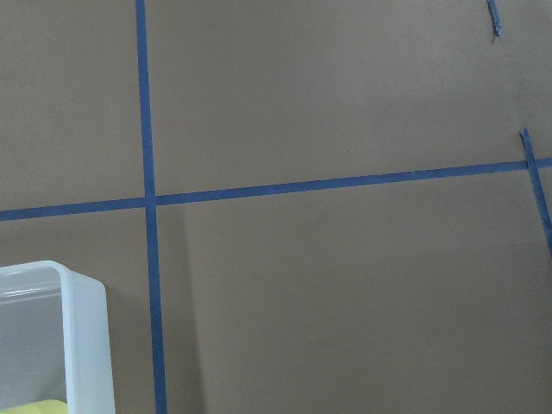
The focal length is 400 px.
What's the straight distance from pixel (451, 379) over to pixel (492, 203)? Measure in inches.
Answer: 7.1 in
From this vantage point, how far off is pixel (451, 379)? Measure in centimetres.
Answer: 37.6 cm
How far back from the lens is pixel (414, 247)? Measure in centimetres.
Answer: 39.9 cm
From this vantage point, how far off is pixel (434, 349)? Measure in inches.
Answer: 15.0 in
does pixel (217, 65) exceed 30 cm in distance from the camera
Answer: yes
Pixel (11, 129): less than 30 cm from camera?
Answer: no
